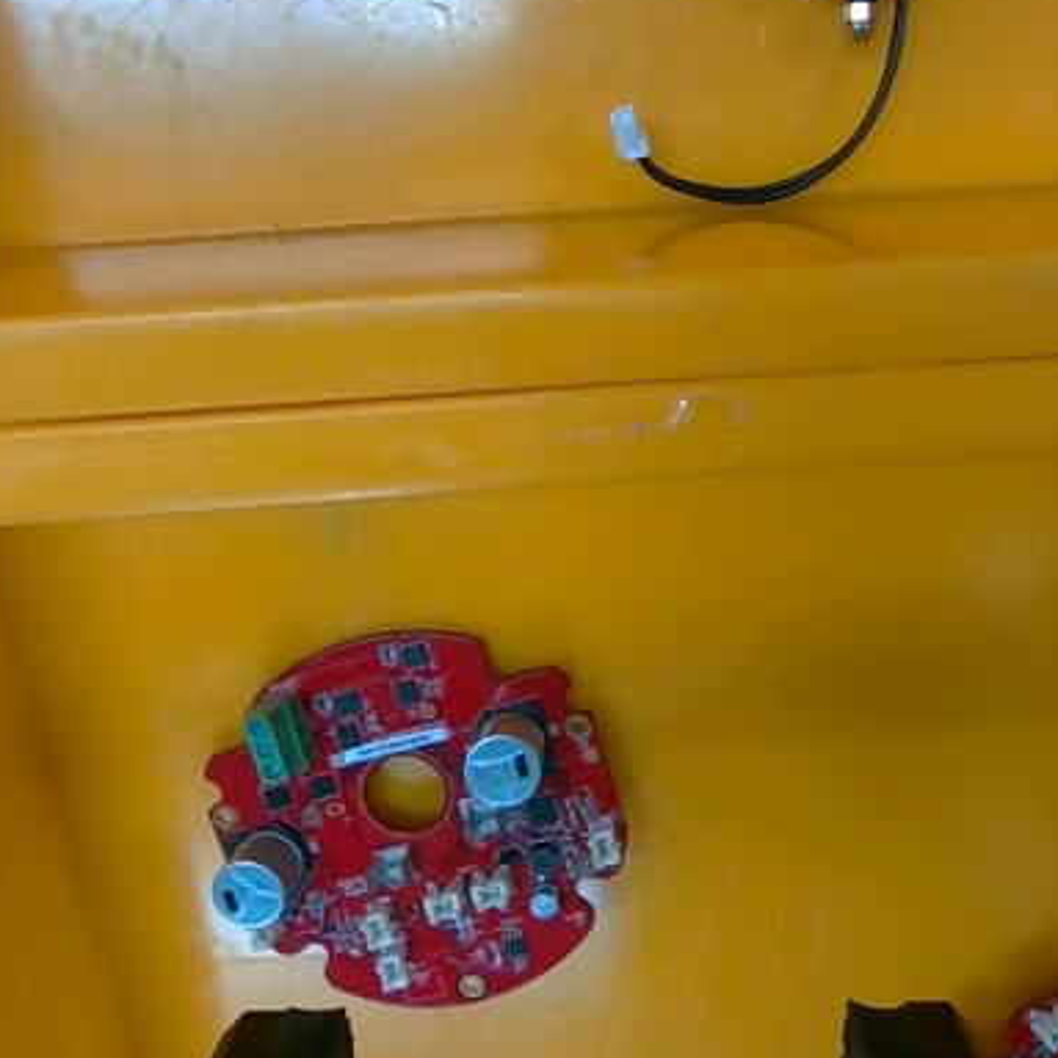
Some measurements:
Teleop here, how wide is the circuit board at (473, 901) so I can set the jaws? Looks like 7.4 centimetres.
